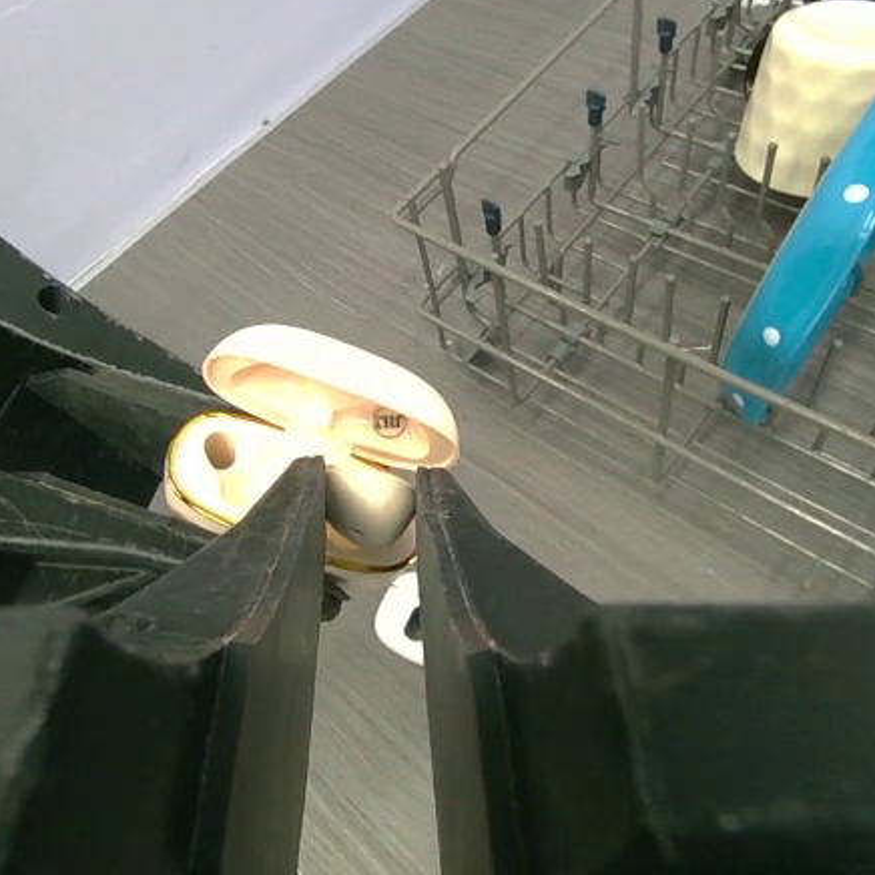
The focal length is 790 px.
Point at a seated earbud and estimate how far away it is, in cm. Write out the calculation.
Pixel: (368, 502)
Edge pixels: (351, 539), (379, 470)
Size in pixels = sqrt((379 - 351)**2 + (539 - 470)**2) = 74 px
Actual size ~ 1.4 cm
Distance = focal length * actual size / size in pixels = 790 * 1.4 / 74 = 14.9 cm
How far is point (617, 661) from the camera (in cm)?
3.9
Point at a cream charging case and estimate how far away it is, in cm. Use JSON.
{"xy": [314, 394], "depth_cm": 15.7}
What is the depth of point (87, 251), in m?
0.706
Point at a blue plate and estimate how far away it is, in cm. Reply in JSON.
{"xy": [863, 193], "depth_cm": 26.4}
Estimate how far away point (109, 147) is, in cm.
67.3
